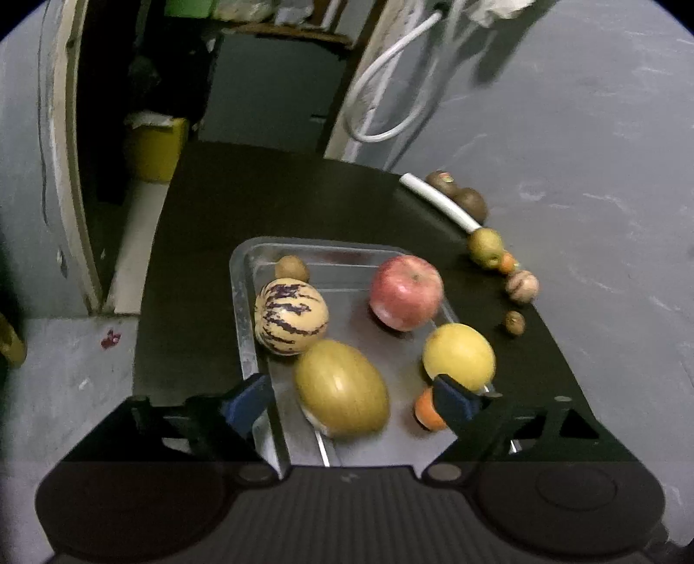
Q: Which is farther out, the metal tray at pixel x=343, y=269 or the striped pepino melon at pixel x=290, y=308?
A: The metal tray.
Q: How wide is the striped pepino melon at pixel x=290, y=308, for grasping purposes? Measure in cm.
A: ~4.9cm.
